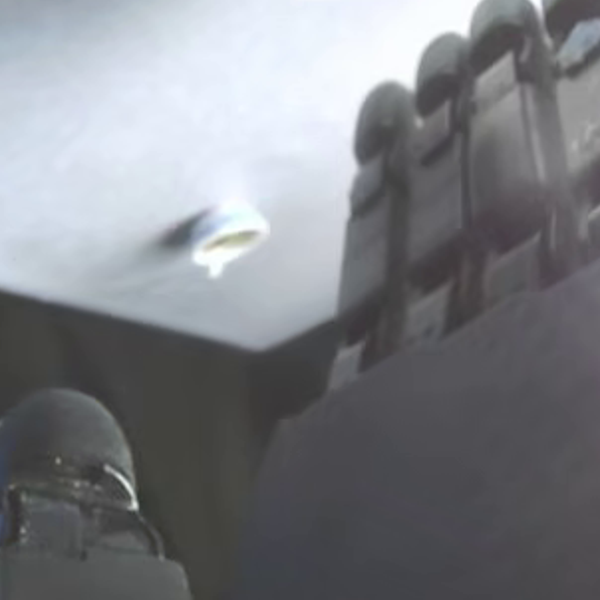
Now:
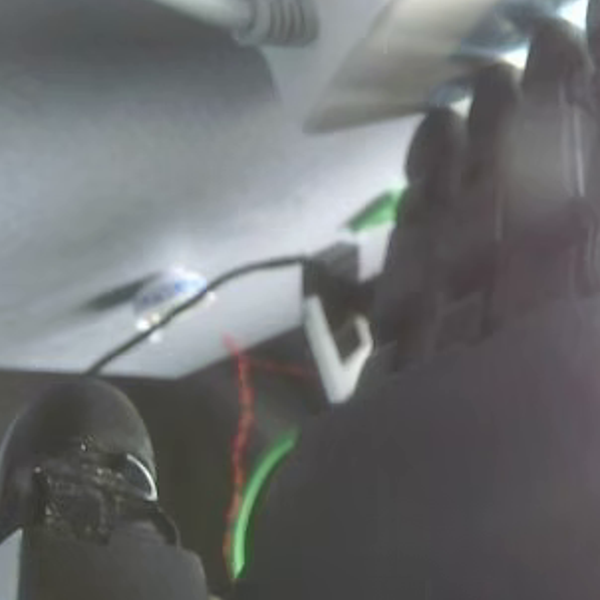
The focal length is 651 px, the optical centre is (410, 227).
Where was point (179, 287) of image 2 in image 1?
[232, 218]
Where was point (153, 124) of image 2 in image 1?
[169, 15]
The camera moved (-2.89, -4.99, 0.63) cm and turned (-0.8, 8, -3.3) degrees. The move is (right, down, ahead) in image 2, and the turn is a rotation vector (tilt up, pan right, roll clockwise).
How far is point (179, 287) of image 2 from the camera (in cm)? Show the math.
In image 1: (232, 218)
Lens distortion: small
Without the rotation = (232, 218) rotated by (0.8, -8, 3.3) degrees = (131, 195)
Shift in y = 195 - 287 = -92 px
Pixels from centre = 195 - 227 = -32 px
Depth = (focal length × move down - pixels from centre × move ahead) / shift = (651 × (-4.99) - (-32) × 0.63) / (-92) = (-3248.49 - (-20.16)) / (-92) = -3228.33 / (-92) = 35.1 cm
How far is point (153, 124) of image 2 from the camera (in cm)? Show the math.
In image 1: (169, 15)
Lens distortion: small
Without the rotation = (169, 15) rotated by (0.8, -8, 3.3) degrees = (72, -26)
Shift in y = -26 - 124 = -150 px
Pixels from centre = -26 - 227 = -253 px
Depth = (focal length × move down - pixels from centre × move ahead) / shift = (651 × (-4.99) - (-253) × 0.63) / (-150) = (-3248.49 - (-159.39)) / (-150) = -3089.1 / (-150) = 20.6 cm
